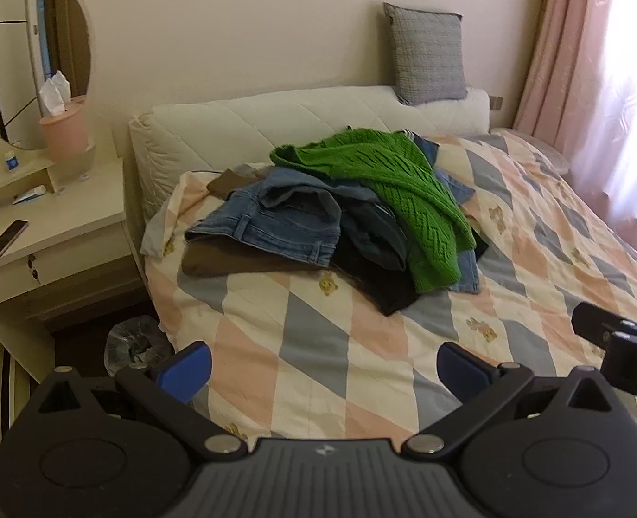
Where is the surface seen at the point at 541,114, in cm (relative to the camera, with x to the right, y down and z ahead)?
(130.8, -85.6, 161.2)

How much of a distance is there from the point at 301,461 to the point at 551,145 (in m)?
2.222

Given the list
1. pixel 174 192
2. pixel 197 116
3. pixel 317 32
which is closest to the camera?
pixel 174 192

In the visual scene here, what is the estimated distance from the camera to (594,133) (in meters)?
1.339

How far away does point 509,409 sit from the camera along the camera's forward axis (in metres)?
0.071

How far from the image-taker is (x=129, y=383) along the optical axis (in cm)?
8.0

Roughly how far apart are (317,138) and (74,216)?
74.5 cm

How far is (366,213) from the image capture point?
0.634m

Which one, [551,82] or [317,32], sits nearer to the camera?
[317,32]

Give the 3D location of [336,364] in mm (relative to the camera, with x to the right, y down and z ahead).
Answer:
(30, 182, 582)

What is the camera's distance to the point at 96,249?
2.499ft

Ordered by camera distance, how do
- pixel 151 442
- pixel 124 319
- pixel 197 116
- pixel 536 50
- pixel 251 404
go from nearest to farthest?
pixel 151 442 < pixel 251 404 < pixel 197 116 < pixel 124 319 < pixel 536 50

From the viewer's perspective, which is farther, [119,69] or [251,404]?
[119,69]

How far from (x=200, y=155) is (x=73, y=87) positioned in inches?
19.19

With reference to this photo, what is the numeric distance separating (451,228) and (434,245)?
6.4cm

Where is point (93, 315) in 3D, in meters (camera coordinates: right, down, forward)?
(-0.957, 0.237, 1.237)

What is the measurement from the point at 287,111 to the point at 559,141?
162.4 centimetres

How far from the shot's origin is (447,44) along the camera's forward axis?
1130 mm

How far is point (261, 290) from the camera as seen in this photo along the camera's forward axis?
0.644 meters

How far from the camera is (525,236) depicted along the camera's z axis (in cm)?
87.0

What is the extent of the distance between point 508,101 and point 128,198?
2.023 metres

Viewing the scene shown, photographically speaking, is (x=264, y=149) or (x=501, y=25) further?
(x=501, y=25)

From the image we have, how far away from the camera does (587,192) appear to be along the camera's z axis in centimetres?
149.5
